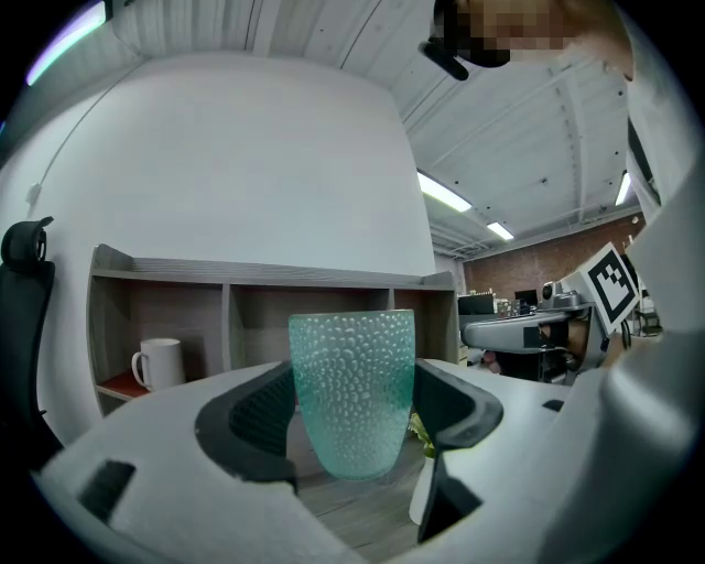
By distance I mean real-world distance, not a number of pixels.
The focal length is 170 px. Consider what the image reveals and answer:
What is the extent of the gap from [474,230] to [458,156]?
7.977ft

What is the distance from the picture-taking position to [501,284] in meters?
3.747

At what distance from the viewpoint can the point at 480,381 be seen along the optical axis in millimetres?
61

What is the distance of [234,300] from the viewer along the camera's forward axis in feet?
0.797

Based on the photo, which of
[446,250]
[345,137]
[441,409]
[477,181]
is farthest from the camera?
[446,250]

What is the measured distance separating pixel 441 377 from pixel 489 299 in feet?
8.540

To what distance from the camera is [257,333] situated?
13.25 inches

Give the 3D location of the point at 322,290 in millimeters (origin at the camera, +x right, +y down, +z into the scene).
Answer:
(-65, 20, 344)

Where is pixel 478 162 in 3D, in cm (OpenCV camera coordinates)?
(159.0, -150.5, 154.9)

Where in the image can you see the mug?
(161, 362)

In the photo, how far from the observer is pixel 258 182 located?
1.266ft

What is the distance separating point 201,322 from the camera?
11.02 inches

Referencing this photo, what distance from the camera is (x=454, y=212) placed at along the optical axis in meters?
2.714

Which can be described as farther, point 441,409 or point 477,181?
point 477,181

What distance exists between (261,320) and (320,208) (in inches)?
13.23

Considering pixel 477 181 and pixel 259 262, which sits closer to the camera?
pixel 259 262

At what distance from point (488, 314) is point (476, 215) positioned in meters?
1.969

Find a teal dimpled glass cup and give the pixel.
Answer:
(354,391)

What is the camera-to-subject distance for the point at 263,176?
39.4 cm
